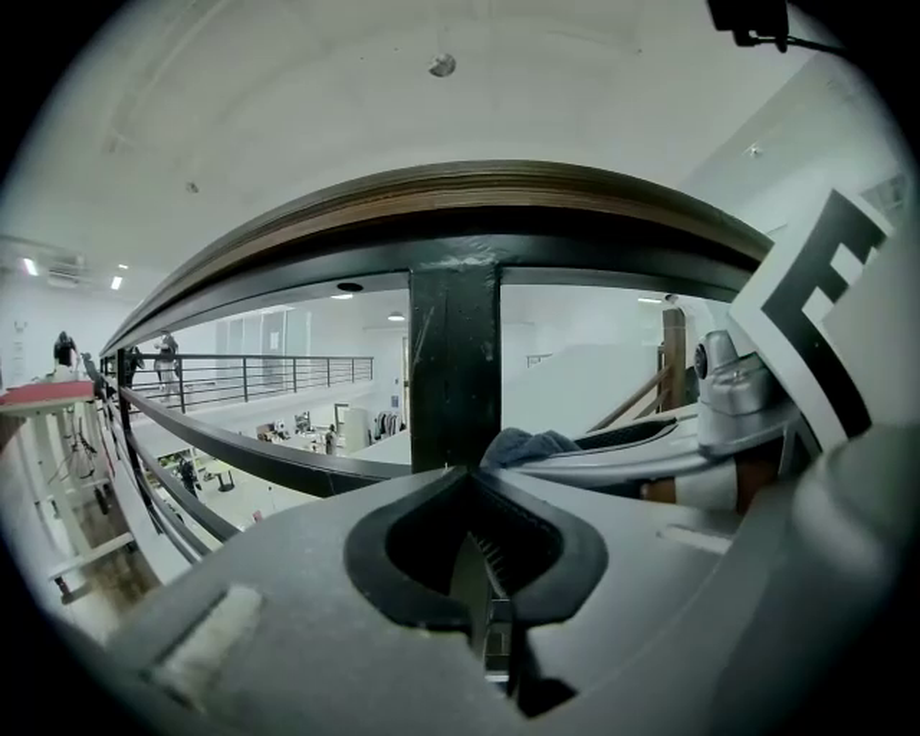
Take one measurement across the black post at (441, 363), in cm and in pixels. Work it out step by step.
Actual size ≈ 5.1 cm
Opposite edges: (409, 364), (498, 363)
Size in the image = √((498 - 409)² + (364 - 363)²) = 89 px
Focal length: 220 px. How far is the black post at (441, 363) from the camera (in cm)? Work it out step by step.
Depth = focal length × actual size / size in the image = 220 × 5.1 / 89 = 12.6 cm
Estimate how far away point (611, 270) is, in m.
0.12
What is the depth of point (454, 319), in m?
0.12
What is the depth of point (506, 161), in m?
0.10
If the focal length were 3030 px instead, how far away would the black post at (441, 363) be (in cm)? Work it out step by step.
Depth = focal length × actual size / size in the image = 3030 × 5.1 / 89 = 173.6 cm
